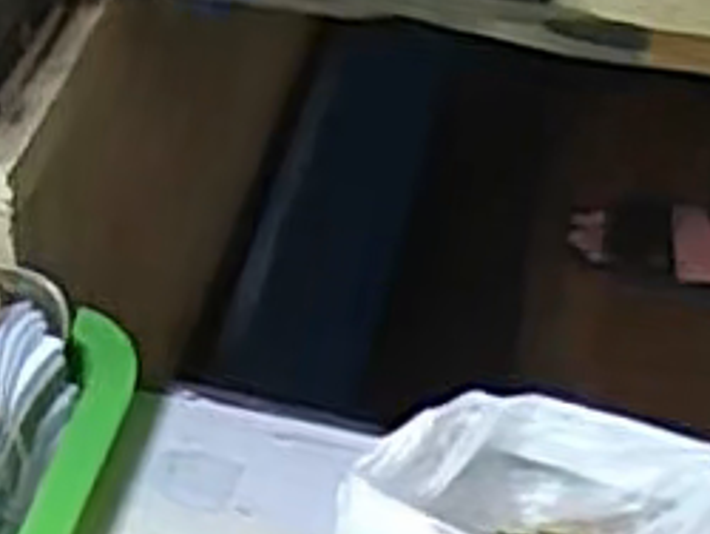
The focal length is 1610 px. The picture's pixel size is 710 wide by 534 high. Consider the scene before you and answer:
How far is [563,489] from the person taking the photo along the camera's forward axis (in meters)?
0.548

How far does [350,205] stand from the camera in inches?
70.67

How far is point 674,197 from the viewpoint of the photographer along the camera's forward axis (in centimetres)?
181.7

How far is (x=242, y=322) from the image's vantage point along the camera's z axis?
1875 millimetres

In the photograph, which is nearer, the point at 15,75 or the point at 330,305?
the point at 15,75

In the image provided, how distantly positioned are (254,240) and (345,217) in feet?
0.343

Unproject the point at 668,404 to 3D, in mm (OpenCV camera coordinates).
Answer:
(367, 162, 1943)

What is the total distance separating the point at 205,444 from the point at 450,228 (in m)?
1.181

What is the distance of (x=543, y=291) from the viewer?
186.6cm

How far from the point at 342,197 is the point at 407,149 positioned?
0.094 metres

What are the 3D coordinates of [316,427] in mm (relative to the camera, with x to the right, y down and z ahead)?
(-16, 64, 650)

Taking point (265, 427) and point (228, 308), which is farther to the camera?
point (228, 308)

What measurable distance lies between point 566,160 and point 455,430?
125.0 centimetres

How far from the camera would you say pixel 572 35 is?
0.652 metres

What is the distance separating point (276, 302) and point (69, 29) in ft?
3.941

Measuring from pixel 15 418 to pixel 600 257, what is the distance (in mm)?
1312

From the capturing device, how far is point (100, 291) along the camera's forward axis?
70.70 inches

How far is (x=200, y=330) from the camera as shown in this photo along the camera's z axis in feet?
6.079

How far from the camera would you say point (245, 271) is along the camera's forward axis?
1.827 metres

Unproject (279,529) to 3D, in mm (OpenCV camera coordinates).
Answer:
(-29, 102, 626)
